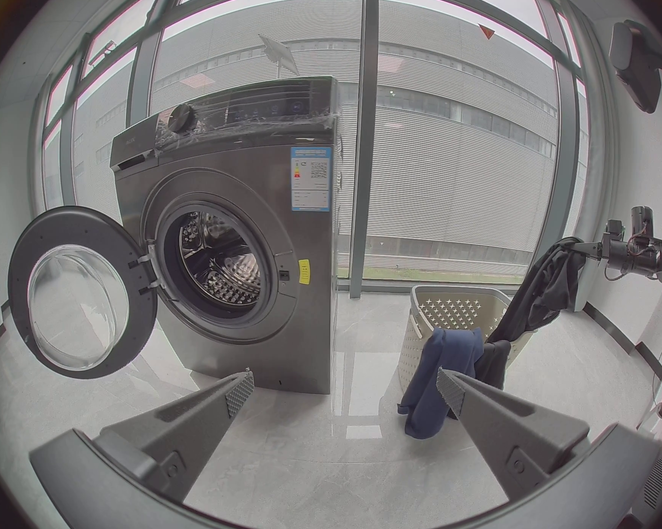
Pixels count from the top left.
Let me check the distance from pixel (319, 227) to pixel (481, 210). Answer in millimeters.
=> About 1224 mm, straight-line.
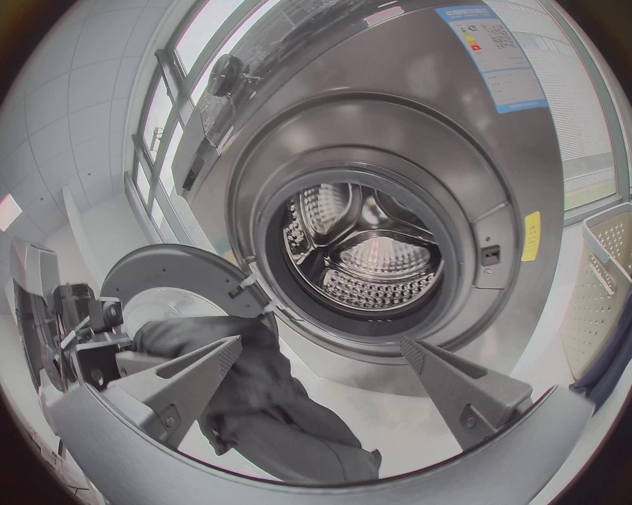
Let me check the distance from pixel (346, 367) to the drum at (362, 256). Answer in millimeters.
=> About 344 mm, straight-line.
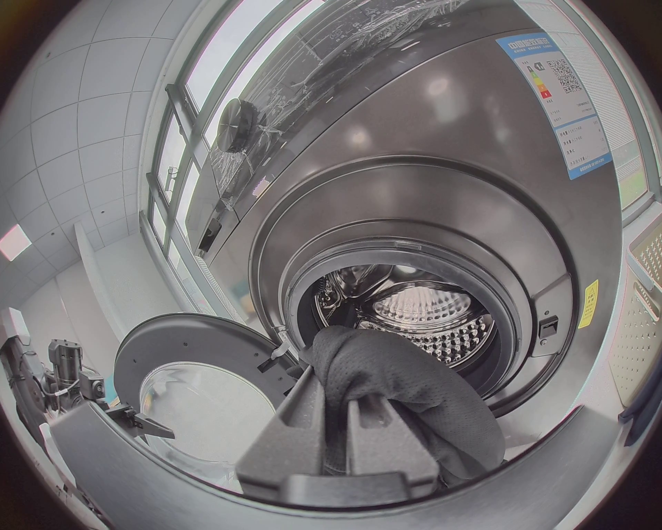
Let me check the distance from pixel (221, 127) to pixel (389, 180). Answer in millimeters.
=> About 191 mm, straight-line.
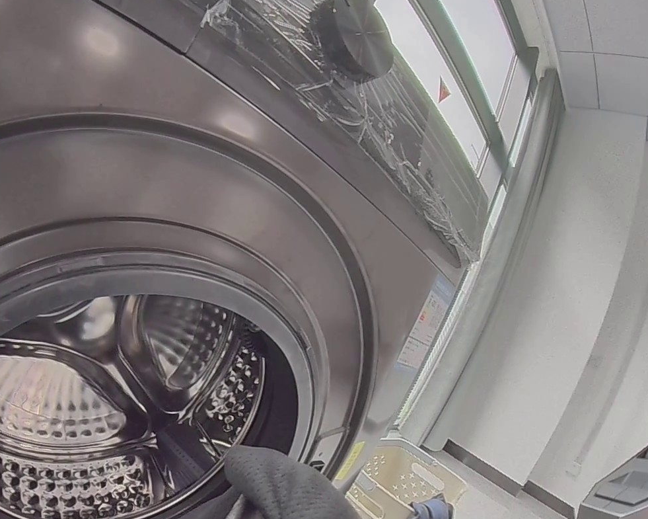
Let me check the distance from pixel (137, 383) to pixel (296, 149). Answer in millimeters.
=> About 455 mm, straight-line.
